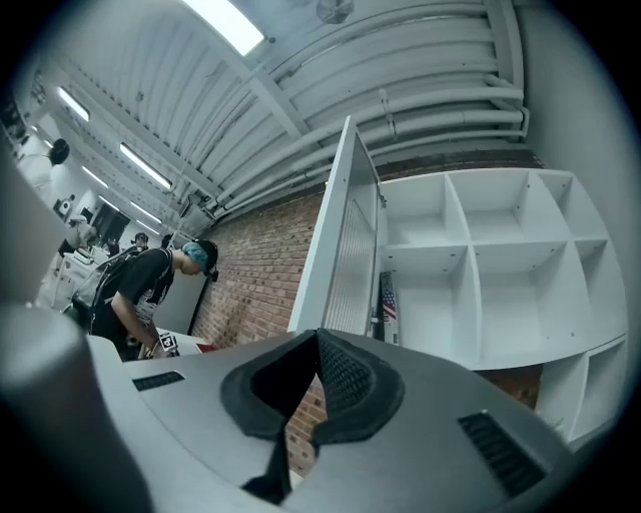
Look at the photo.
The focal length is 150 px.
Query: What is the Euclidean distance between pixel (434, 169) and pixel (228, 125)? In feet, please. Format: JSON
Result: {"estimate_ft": 6.8}
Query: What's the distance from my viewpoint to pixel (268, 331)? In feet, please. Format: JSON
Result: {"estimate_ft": 3.0}
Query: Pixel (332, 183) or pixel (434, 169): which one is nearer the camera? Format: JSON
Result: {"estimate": "pixel (332, 183)"}
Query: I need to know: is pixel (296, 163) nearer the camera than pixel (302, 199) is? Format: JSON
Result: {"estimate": true}
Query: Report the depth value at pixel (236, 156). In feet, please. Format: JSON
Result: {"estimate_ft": 5.5}
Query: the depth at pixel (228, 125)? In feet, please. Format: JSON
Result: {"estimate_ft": 4.2}
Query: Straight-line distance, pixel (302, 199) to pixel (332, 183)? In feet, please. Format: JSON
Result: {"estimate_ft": 4.2}
